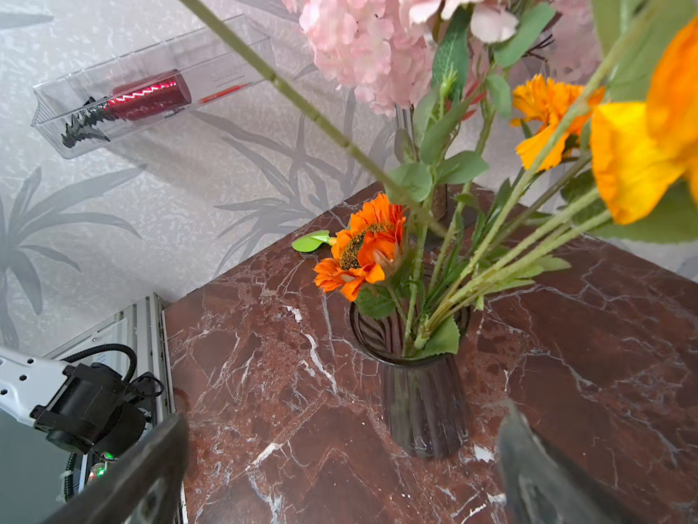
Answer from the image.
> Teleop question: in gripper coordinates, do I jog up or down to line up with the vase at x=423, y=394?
Down.
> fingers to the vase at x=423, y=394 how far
About 0.212m.
